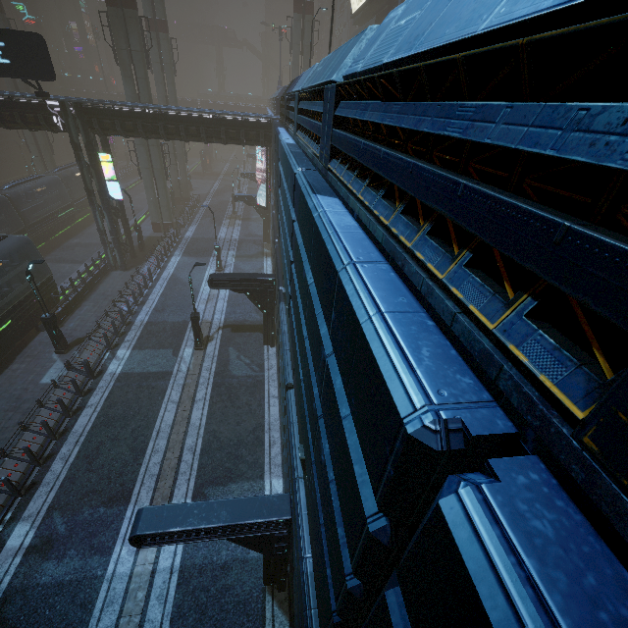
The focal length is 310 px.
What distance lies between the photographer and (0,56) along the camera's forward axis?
16.5m

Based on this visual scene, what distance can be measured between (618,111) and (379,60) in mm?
2923

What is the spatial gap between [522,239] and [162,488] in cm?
1482

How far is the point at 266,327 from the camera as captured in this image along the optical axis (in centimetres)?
1923

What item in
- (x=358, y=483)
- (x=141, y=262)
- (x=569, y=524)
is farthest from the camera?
(x=141, y=262)

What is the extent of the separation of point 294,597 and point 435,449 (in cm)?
810

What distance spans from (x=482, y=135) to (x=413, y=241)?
0.80m

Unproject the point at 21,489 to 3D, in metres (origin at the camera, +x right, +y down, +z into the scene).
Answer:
(-11.04, 6.60, 11.84)

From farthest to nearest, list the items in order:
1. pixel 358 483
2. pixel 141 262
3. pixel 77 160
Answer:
pixel 141 262 > pixel 77 160 > pixel 358 483

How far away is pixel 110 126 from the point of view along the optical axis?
67.8 ft

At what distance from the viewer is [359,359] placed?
6.69 feet

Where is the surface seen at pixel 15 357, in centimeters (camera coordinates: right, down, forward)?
(-1665, 243, 1750)

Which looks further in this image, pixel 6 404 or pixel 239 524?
pixel 6 404

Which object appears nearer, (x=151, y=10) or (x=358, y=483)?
(x=358, y=483)

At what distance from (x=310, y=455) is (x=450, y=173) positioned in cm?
381

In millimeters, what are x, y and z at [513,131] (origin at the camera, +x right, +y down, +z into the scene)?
(866, -790, 1362)

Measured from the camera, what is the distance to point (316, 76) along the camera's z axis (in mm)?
7664

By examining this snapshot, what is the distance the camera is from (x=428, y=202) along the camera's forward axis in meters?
2.03

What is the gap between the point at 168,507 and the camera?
730 centimetres

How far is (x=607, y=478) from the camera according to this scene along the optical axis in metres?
0.96

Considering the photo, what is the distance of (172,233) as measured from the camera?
33.3 m

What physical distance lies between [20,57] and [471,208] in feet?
84.3

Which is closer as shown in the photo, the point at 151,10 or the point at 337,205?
the point at 337,205
